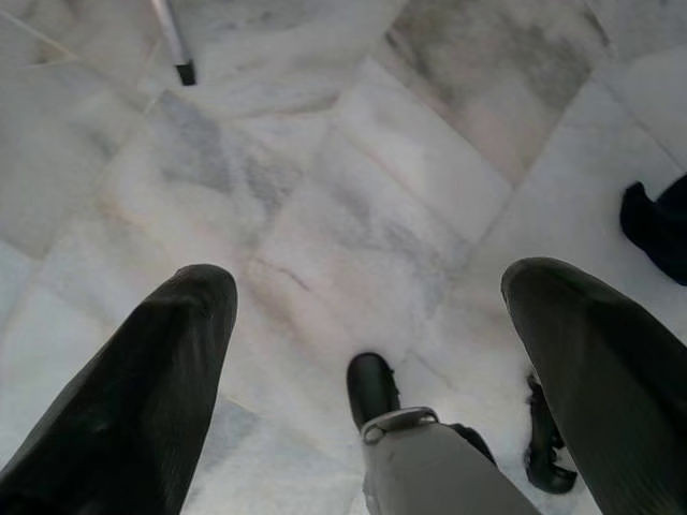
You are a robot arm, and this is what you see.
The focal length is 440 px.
Now find how far the spot at pixel (85, 136) is from the spot at pixel (410, 218).
a: 51.0 cm
b: 31.9 cm
Answer: a
Now find how far the spot at pixel (309, 225) is from the spot at pixel (414, 265).
a: 16.8 cm
b: 62.9 cm
c: 32.5 cm
Answer: a
Now find how far the spot at pixel (334, 391) is from the spot at pixel (590, 288).
a: 35.7 cm
b: 13.1 cm
c: 58.8 cm
d: 21.6 cm
Answer: c
What depth would a depth sensor at the camera report for the spot at pixel (334, 391)?
a: 63.4 cm
b: 29.0 cm
Answer: a
I'd like the distance from the camera to the spot at pixel (85, 136).
a: 131.4 cm
b: 65.8 cm
Answer: b
